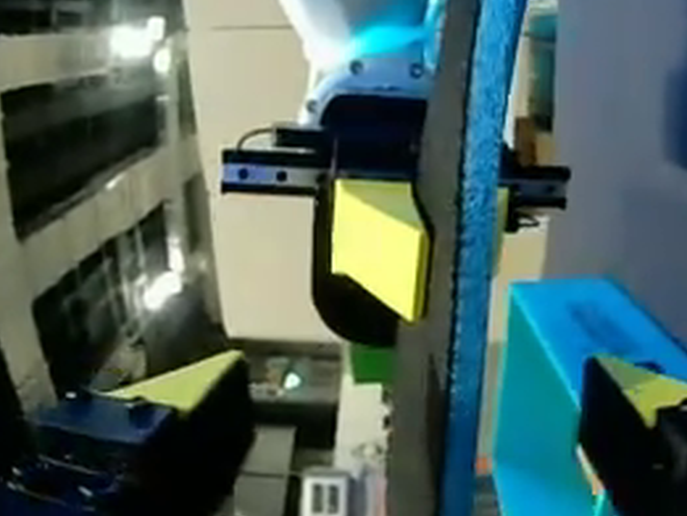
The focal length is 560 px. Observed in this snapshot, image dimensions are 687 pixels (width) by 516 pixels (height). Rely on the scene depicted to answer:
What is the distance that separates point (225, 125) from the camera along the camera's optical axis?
2.342 meters

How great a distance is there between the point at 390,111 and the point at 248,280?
2573mm

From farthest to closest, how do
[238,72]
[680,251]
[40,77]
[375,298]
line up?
1. [40,77]
2. [238,72]
3. [680,251]
4. [375,298]

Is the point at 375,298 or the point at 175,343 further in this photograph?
the point at 175,343

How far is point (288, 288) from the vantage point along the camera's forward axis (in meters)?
2.744

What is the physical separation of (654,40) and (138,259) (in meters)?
8.801

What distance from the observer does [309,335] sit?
284.4 centimetres

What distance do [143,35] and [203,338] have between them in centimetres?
486.9

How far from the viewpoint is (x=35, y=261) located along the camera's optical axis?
6140 mm

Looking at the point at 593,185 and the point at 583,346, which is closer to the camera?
the point at 583,346

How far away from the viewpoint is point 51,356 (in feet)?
21.386

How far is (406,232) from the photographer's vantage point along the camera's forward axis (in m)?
0.118

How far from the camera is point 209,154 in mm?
2414

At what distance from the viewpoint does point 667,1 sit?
0.470 m

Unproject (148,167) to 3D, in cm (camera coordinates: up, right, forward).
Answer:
(129.3, -304.0, 819.5)

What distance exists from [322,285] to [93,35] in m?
7.722

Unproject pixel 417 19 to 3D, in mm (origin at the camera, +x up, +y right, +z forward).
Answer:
(158, 47, 344)

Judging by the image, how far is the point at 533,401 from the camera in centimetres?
75.1

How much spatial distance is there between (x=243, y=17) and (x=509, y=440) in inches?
74.62

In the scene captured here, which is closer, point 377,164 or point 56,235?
point 377,164

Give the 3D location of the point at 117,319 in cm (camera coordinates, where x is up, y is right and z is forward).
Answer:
(-107.0, -351.9, 817.6)

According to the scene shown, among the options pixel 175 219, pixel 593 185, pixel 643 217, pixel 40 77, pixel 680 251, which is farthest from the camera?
pixel 175 219

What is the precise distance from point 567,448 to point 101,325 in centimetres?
789.2
